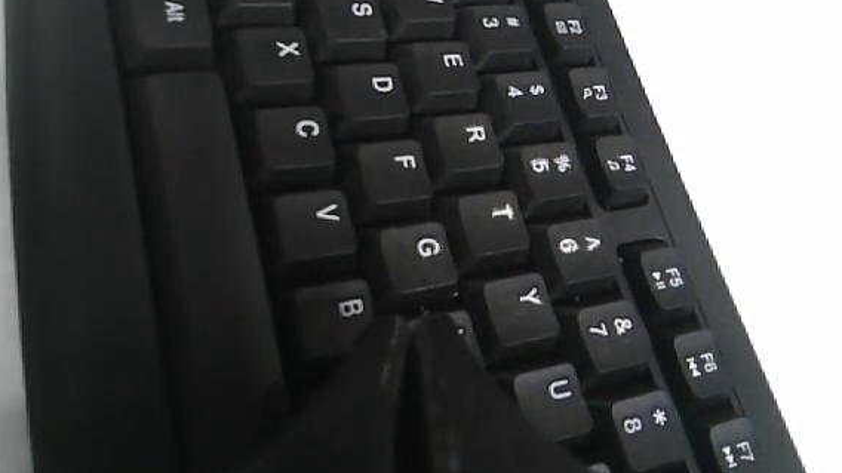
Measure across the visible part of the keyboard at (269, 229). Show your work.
Actual span ≈ 14.5 cm
Edges: (15, 229), (701, 229)
Span in the image = 701 − 15 = 686 px
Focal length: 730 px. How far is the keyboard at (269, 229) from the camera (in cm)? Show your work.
Distance from the camera = focal length × actual span ÷ span in the image = 730 × 14.5 ÷ 686 = 15.4 cm
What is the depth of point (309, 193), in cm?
14.0
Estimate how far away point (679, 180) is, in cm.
17.7
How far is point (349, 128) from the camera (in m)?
0.15
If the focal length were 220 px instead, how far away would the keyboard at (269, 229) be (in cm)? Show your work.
Distance from the camera = focal length × actual span ÷ span in the image = 220 × 14.5 ÷ 686 = 4.7 cm
